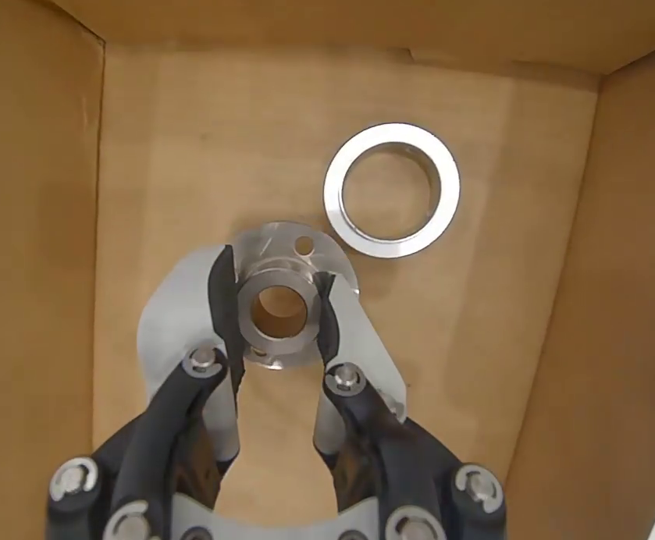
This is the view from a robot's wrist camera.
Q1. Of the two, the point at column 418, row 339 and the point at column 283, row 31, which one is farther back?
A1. The point at column 418, row 339

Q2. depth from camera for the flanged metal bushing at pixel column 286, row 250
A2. Around 128 mm

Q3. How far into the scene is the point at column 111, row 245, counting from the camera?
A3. Around 162 mm

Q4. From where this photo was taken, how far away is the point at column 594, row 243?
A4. Around 143 mm

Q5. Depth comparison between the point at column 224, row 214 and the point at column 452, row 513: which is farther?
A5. The point at column 224, row 214

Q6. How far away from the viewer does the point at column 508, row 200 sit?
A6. Around 153 mm

